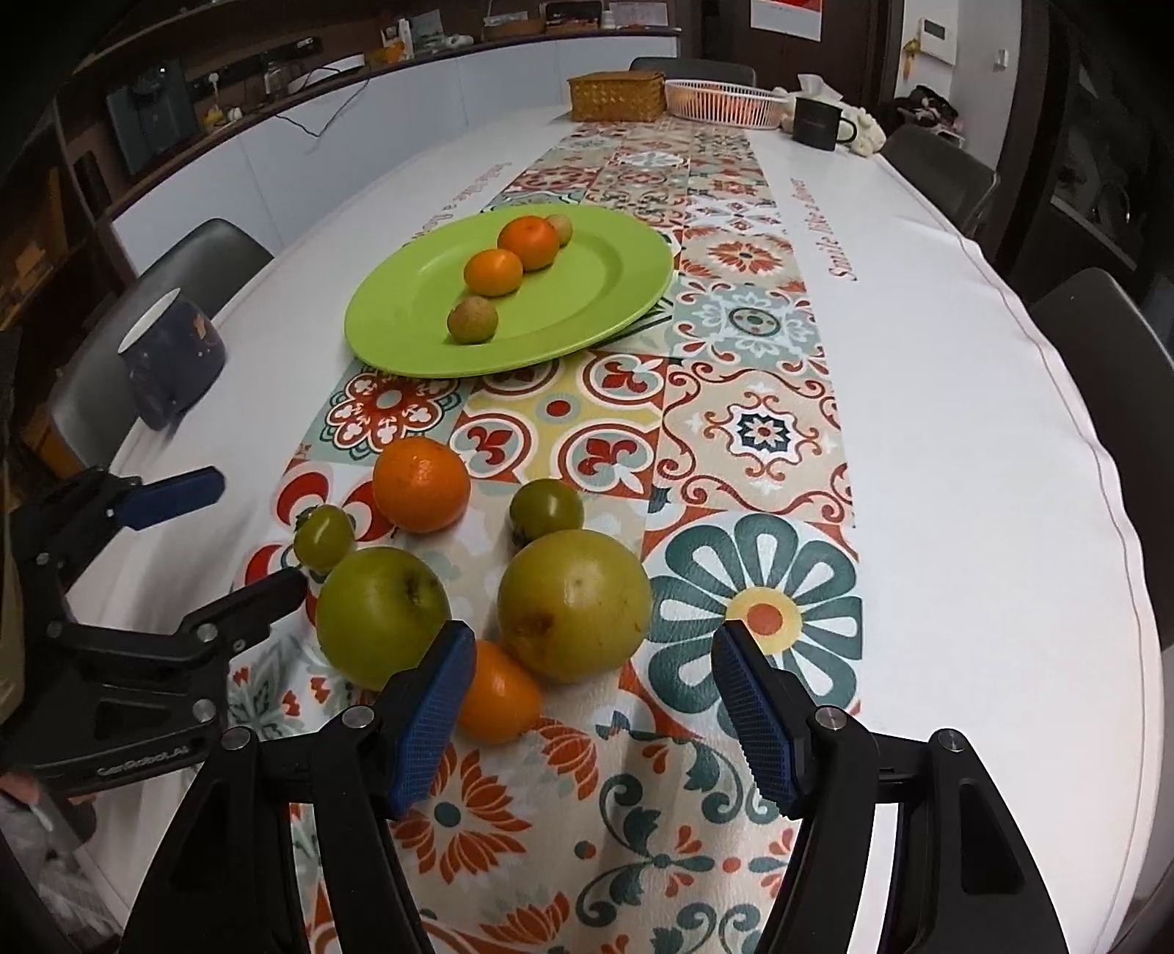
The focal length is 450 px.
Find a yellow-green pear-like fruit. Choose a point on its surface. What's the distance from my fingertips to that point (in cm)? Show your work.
Where the fingertips would meet: pixel (597, 630), depth ~ 12.9 cm
Yellow-green pear-like fruit: pixel (574, 605), depth ~ 11.7 cm
Forward = object depth - fingertip depth = 11.7 - 12.9 = -1.2 cm
Right of the fingertips ~ -0.6 cm
Down from the fingertips ~ -1.0 cm
Distance = sqrt(forward**2 + right**2 + down**2) = sqrt((-1.2)**2 + (-0.6)**2 + (-1.0)**2) = 1.7 cm
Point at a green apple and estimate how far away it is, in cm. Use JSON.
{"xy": [382, 615], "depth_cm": 12.1}
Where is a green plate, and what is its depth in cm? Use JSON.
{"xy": [412, 293], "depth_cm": 27.6}
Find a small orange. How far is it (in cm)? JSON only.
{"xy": [499, 694], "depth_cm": 12.3}
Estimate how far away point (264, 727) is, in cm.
13.9
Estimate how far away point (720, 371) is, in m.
0.223
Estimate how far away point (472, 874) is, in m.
0.113
